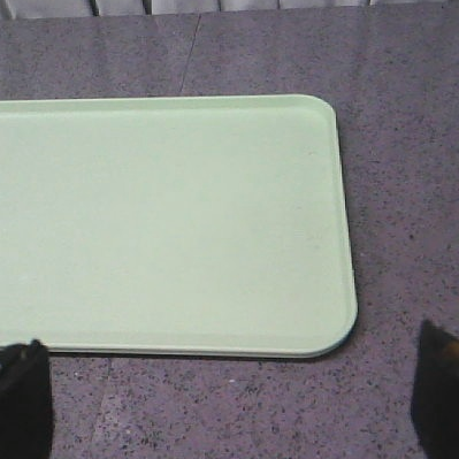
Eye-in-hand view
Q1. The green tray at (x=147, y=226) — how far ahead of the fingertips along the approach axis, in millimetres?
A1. 287 millimetres or so.

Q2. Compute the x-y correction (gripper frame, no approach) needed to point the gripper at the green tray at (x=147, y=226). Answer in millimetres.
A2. Go 56 millimetres to the left and 74 millimetres down.

